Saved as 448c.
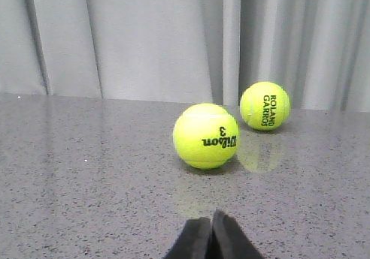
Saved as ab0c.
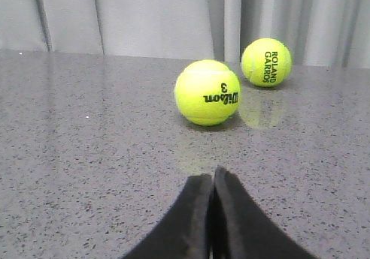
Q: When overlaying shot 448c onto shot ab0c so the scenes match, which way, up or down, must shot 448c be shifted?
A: up
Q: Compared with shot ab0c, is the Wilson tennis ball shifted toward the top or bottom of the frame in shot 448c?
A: bottom
